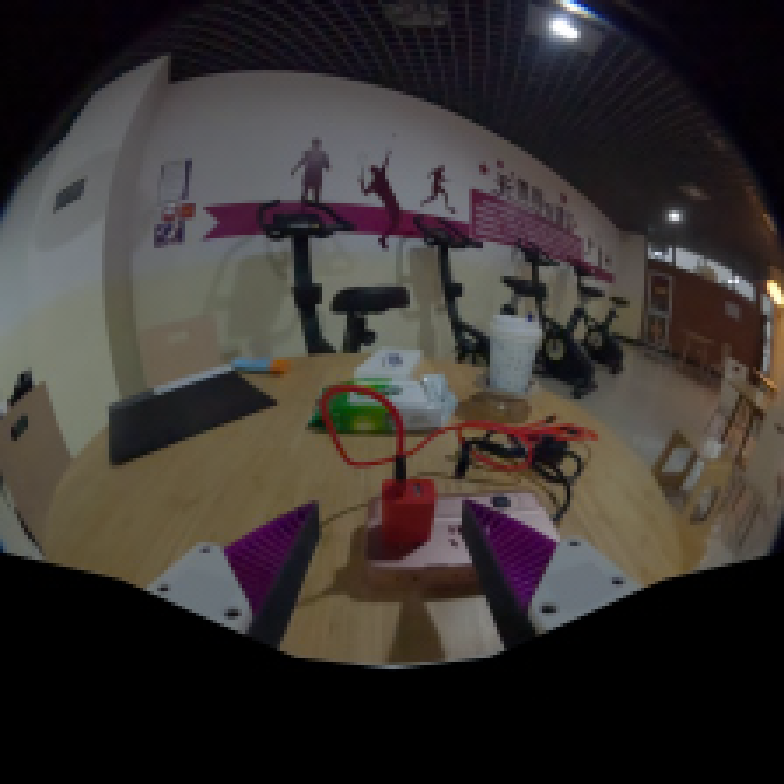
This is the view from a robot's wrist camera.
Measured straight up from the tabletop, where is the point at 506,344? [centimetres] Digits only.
11.8
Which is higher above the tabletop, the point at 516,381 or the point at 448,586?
point at 516,381
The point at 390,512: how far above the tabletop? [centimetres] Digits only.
6.3
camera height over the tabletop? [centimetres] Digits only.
21.9
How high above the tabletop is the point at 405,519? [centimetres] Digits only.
5.7
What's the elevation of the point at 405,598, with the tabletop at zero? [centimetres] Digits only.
0.0
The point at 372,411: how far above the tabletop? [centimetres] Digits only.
2.8
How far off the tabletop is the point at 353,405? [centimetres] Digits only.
3.2
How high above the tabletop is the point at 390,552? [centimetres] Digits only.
3.1
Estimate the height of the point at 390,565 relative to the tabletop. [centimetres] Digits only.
3.0
